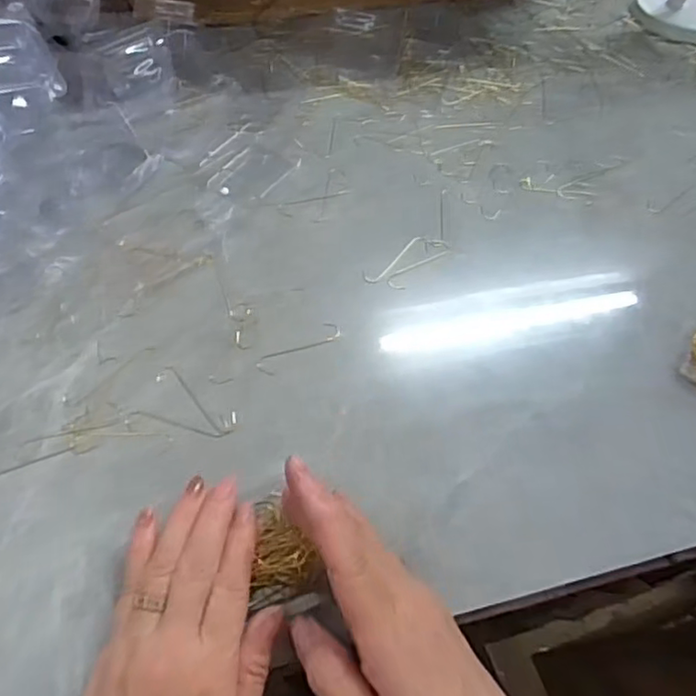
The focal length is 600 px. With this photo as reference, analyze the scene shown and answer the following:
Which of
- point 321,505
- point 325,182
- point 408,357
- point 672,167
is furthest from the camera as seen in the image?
point 672,167

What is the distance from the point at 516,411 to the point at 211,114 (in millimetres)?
352

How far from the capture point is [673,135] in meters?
0.594

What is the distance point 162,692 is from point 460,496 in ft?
0.634

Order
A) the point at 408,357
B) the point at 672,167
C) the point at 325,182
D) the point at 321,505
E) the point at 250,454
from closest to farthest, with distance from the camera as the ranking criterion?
the point at 321,505 < the point at 250,454 < the point at 408,357 < the point at 325,182 < the point at 672,167

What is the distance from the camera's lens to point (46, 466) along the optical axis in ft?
1.206

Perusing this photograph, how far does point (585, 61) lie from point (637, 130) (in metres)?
0.109

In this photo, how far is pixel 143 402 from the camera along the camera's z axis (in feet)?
1.282

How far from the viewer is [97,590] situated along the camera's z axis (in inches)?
13.48

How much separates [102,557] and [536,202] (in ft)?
1.384

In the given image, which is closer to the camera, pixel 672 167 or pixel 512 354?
pixel 512 354

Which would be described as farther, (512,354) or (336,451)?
(512,354)

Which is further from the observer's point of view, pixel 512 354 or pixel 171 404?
pixel 512 354

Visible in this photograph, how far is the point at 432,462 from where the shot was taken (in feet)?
1.318

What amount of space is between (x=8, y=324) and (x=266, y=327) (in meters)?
0.178

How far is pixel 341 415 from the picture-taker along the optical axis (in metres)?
0.405

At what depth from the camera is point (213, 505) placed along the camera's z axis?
0.337m

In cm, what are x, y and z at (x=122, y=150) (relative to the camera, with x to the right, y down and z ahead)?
(-18.8, -16.5, 47.2)

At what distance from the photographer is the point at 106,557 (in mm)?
349

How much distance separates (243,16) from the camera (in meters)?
0.599

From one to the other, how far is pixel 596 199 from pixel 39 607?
509 millimetres

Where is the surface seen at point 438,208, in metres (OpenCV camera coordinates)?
(0.076, -0.119, 0.500)

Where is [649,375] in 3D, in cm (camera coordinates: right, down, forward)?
(20.5, 1.5, 43.6)
